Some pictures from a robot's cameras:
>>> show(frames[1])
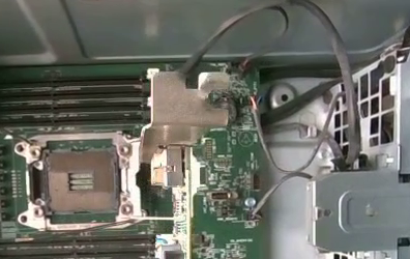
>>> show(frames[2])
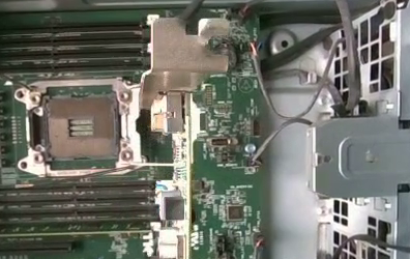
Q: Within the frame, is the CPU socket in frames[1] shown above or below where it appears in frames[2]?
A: below
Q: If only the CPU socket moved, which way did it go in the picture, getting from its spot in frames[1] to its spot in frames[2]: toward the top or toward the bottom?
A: toward the top
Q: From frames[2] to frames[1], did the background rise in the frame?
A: no
